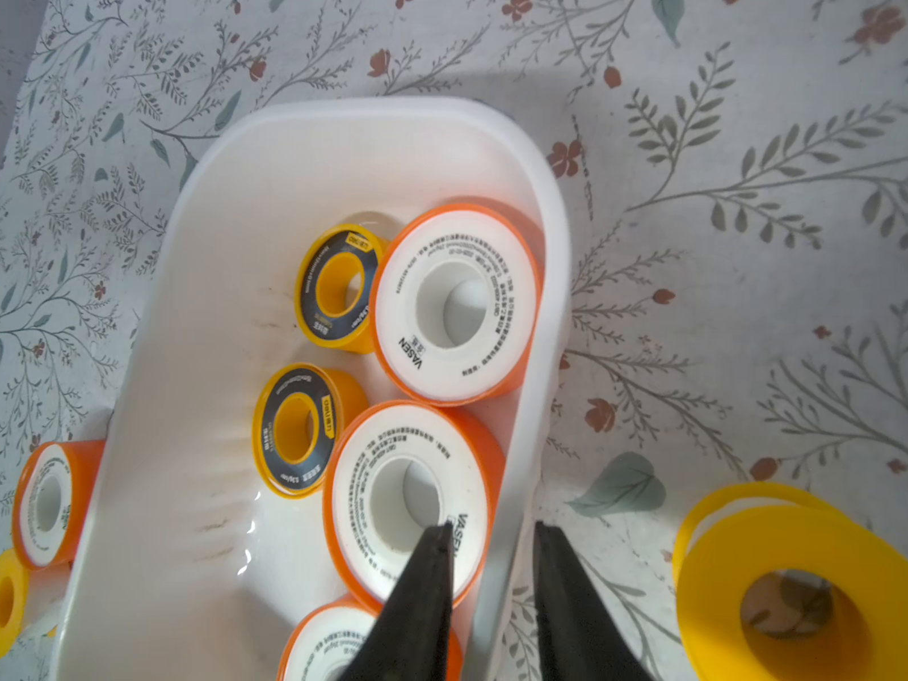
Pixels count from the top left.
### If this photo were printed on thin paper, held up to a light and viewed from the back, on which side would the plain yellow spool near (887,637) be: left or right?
left

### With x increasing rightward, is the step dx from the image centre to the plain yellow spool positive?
yes

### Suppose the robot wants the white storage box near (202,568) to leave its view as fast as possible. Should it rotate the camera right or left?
right

